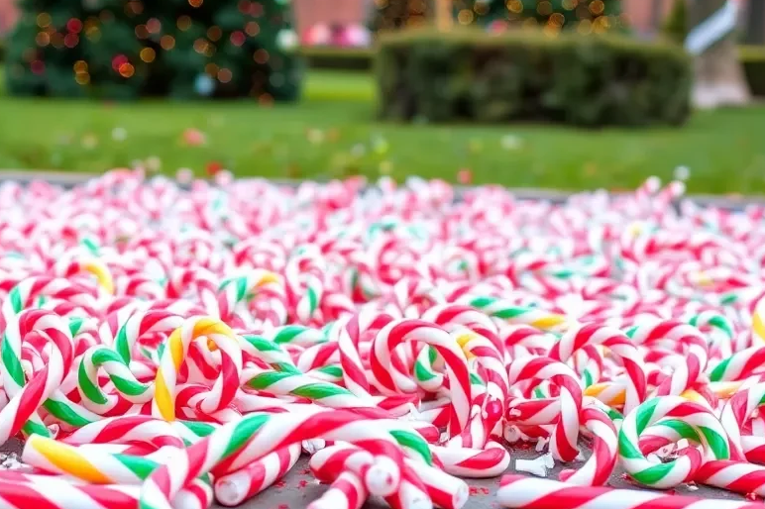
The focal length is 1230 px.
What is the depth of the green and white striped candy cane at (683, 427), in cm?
208.4
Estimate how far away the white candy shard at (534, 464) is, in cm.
212.7
